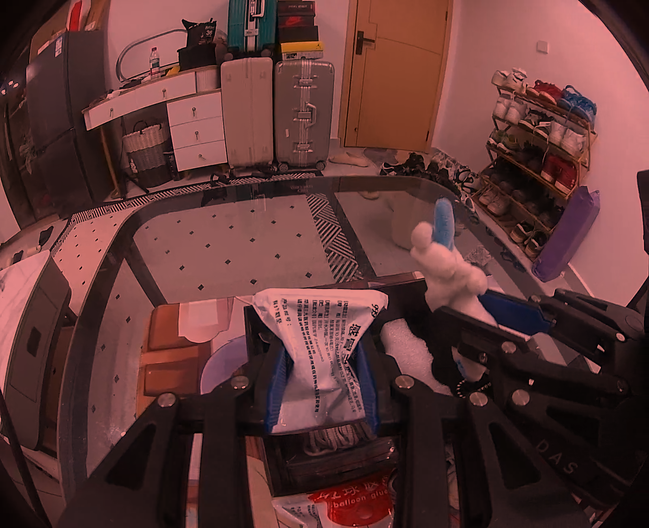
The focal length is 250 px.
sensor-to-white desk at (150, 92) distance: 89.2 cm
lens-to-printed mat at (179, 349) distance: 20.1 cm
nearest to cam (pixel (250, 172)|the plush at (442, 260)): the plush at (442, 260)
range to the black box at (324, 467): 13.5 cm
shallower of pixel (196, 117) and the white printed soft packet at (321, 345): the white printed soft packet at (321, 345)
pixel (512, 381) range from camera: 6.5 cm
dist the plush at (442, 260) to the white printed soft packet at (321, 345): 7.3 cm
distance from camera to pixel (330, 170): 153.3 cm
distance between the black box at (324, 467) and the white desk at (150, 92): 170.7 cm
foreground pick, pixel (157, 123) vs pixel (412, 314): pixel (412, 314)
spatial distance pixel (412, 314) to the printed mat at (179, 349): 22.2 cm
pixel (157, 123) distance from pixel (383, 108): 175.0 cm
